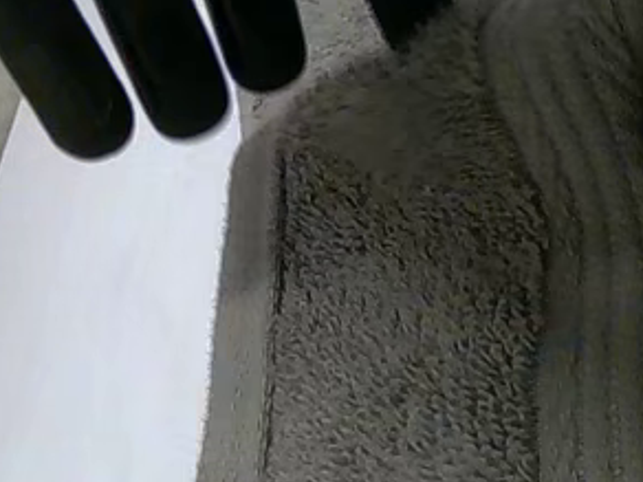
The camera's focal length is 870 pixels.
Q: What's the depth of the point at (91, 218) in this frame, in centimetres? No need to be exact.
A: 40 cm
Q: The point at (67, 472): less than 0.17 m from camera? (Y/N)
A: N
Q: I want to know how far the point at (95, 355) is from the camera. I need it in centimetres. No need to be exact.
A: 33 cm
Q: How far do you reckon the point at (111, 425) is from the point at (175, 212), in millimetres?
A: 79 mm
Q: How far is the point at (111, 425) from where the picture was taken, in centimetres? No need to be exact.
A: 29 cm
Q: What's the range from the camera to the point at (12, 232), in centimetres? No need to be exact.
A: 50 cm
